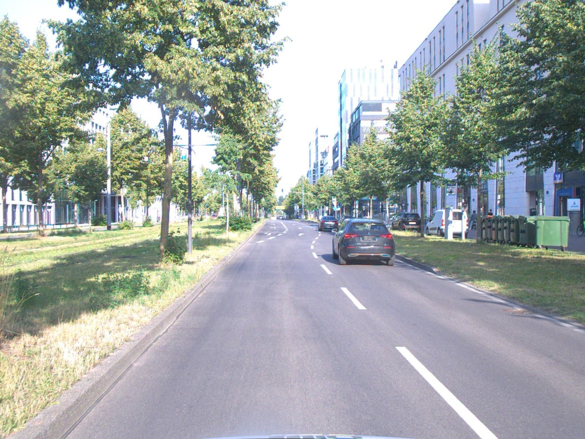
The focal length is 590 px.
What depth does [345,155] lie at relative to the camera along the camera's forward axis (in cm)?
6571

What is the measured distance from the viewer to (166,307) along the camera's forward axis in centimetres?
882

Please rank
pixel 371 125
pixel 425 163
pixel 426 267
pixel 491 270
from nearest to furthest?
pixel 491 270 < pixel 426 267 < pixel 425 163 < pixel 371 125

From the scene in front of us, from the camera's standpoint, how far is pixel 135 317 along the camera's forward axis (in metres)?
7.78

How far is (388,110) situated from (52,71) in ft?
81.2

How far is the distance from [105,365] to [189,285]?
5787mm

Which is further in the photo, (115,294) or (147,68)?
(147,68)

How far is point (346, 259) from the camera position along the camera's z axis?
18.3m

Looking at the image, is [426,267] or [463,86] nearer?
[426,267]

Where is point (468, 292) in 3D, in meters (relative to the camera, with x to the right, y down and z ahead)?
(3.73, 1.47, 12.58)

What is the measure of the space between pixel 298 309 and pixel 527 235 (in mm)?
17799

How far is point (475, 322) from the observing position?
29.3 ft

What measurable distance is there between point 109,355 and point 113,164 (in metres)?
49.4

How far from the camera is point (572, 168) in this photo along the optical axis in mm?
17106

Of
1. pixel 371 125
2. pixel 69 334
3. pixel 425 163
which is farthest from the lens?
pixel 371 125

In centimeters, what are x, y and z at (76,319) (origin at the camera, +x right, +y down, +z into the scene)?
(-278, 122, 756)

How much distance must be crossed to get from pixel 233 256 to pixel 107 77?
859 centimetres

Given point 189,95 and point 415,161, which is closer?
point 189,95

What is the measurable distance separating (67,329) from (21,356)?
138 cm

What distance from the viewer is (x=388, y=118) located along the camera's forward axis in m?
36.3

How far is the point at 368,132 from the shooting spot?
5557cm

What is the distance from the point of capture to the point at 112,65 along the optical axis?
13633 mm

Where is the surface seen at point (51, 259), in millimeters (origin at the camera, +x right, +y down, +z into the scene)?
(-7906, 1237, 19241)
